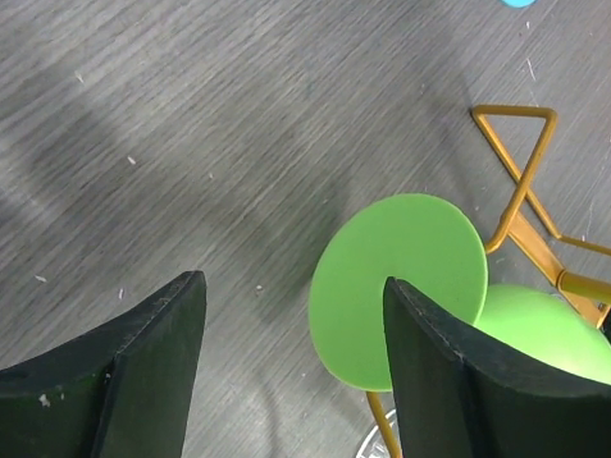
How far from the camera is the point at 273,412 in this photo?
217 millimetres

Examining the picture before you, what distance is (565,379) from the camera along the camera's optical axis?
0.075 metres

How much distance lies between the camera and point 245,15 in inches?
6.53

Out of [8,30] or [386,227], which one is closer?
[8,30]

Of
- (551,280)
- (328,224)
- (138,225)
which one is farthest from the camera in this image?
(551,280)

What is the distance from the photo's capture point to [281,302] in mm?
205

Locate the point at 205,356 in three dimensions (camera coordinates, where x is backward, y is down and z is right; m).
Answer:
(-0.187, 0.048, -0.037)

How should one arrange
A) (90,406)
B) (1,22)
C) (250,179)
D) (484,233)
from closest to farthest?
(90,406) → (1,22) → (250,179) → (484,233)

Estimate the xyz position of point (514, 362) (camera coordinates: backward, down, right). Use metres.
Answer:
(-0.083, 0.022, 0.035)

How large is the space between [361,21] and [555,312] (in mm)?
165

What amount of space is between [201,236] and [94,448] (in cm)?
11.0

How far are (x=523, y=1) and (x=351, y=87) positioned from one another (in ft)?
0.426

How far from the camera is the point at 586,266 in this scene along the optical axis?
41.2 cm

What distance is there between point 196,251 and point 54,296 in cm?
4.7

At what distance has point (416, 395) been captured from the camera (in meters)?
0.108

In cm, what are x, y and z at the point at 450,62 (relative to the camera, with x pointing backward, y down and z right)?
(-24.0, -8.0, 6.9)

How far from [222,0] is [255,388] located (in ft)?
0.482

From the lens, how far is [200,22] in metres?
0.157

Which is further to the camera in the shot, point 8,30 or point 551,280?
point 551,280

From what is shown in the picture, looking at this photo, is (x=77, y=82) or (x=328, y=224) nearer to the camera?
(x=77, y=82)

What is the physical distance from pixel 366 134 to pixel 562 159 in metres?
0.195

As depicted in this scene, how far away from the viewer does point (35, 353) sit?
0.147 meters

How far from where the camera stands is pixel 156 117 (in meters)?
0.155
